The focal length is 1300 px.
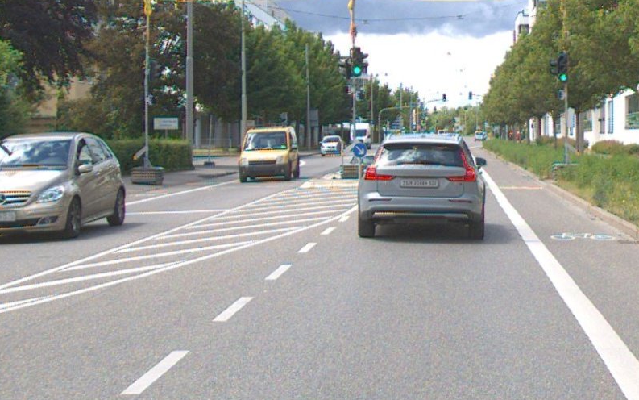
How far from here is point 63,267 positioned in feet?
52.3

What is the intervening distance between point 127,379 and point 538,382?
101 inches

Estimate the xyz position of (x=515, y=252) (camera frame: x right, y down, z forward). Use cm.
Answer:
(253, 66, 1676)

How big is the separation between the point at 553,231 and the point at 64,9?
31.6 m

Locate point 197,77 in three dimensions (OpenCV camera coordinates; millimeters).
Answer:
(-5960, -5730, 64956)

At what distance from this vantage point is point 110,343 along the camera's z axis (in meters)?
9.82

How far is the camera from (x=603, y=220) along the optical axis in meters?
22.9

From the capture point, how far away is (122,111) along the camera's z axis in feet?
209

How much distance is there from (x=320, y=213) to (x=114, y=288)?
11646 millimetres

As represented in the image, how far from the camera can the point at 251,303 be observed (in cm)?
1190

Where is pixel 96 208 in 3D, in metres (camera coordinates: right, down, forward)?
(-3.58, 0.11, 21.75)

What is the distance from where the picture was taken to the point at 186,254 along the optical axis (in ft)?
55.7

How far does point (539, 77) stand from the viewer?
49162 millimetres

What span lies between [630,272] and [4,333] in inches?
273

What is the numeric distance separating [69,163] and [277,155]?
23239 mm

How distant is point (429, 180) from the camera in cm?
1797

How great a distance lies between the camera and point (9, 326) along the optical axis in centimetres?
1106

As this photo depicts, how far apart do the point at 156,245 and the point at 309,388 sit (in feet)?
34.9
